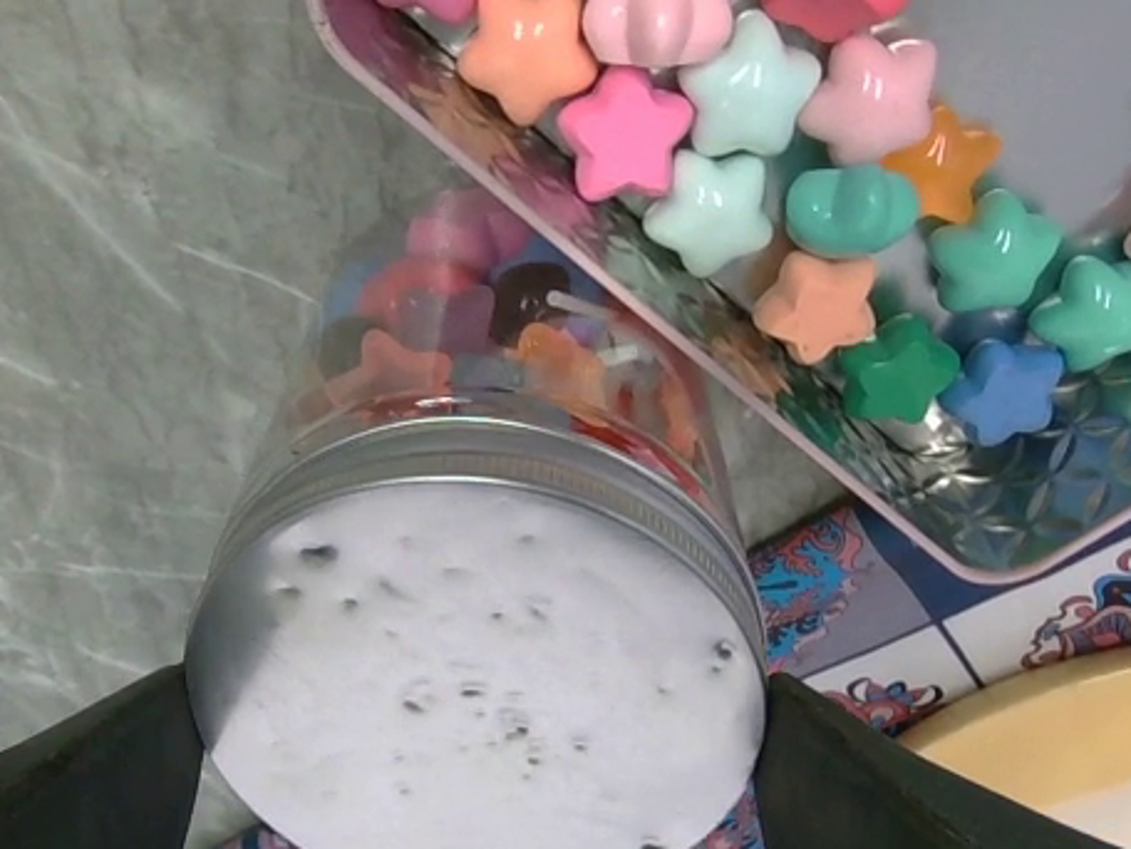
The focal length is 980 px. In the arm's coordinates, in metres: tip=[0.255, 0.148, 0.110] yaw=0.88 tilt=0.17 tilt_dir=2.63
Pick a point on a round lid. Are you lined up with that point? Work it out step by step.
Round lid: pixel (479, 693)
Where the gripper would land: (473, 692)
Gap right in the image ≈ 0.002 m
Gap up in the image ≈ 0.010 m
Image right, in the arm's axes = (cos(yaw), sin(yaw)) = (cos(0.88), sin(0.88)) = (0.637, 0.771)
Image up, in the arm's axes = (-sin(yaw), cos(yaw)) = (-0.771, 0.637)
Move = gap right × image right + gap up × image up = 0.002 × (0.637, 0.771) + 0.010 × (-0.771, 0.637) = (-0.006, 0.008) m
Target = tip + move = (0.255, 0.148) + (-0.006, 0.008) = (0.249, 0.156) m
Length of the move = √((-0.006)² + 0.008²) = 0.010 m
Lined up (within 0.02 m)? 0.010 < 0.02, so yes
